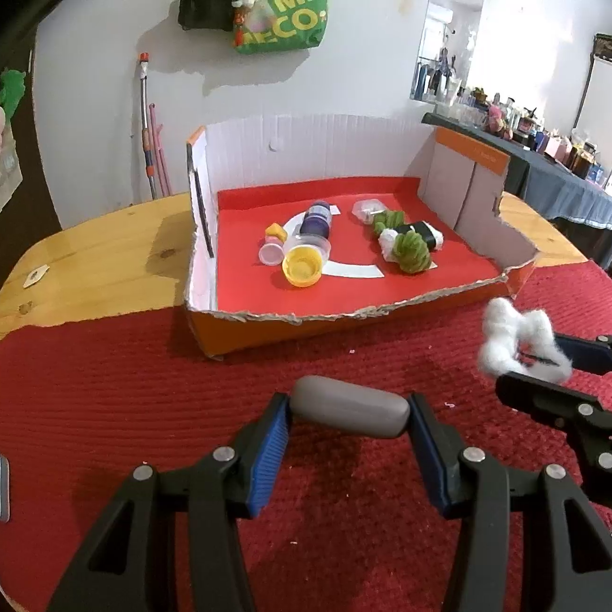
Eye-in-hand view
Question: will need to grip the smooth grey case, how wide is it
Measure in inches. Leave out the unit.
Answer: 0.7

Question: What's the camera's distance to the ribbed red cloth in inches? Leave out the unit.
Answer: 5.5

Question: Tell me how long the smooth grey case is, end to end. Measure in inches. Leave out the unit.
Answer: 1.8

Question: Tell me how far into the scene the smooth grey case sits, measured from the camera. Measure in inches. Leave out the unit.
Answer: 3.9

